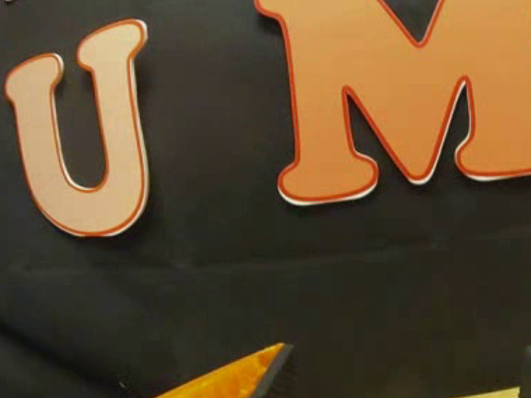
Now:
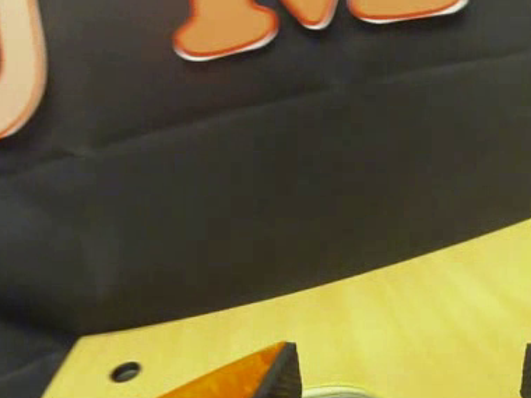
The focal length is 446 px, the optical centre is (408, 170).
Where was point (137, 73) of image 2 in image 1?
[238, 203]
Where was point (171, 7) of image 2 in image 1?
[273, 143]
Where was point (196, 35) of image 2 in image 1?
[298, 179]
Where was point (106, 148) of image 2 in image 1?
[208, 265]
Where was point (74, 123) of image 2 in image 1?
[176, 238]
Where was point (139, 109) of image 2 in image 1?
[241, 236]
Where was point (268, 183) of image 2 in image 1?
[361, 317]
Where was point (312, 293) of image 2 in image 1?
out of view
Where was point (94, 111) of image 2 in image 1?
[198, 230]
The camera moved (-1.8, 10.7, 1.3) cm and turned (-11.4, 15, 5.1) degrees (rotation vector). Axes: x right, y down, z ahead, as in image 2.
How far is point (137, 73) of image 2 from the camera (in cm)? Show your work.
Match in image 1: (238, 203)
Lens distortion: too large to triangulate
Estimated depth ≈ 47.0 cm
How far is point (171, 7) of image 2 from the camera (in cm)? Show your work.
Match in image 1: (273, 143)
Lens distortion: too large to triangulate
Estimated depth ≈ 45.2 cm
